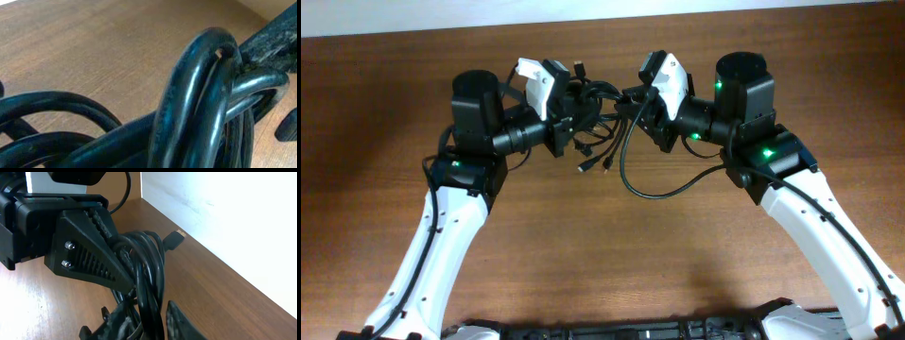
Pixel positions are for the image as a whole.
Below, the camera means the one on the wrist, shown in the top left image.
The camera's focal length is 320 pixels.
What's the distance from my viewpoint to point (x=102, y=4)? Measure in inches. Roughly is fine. 26 inches
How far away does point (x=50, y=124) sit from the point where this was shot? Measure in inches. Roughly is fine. 18 inches
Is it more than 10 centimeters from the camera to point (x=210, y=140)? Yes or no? no
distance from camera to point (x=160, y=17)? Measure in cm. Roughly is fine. 71 centimeters
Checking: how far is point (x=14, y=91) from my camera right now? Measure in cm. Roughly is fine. 46 centimeters
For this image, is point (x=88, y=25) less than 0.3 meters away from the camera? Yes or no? no
